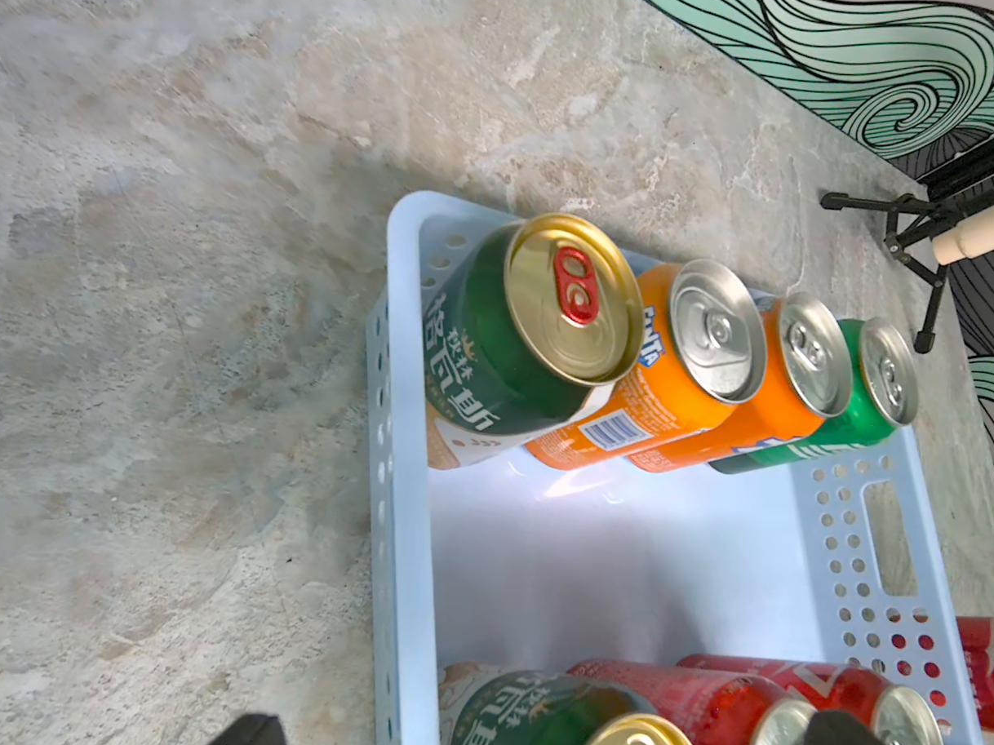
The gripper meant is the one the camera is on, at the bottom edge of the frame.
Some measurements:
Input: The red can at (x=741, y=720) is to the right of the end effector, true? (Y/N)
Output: Y
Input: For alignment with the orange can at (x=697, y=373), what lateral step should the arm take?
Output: Right 56 mm
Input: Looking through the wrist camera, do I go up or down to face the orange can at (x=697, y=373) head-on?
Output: Up
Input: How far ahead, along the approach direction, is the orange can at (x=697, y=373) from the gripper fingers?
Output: Around 124 mm
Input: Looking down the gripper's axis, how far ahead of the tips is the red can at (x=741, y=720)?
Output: Around 59 mm
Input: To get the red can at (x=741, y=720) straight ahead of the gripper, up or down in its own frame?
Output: Down
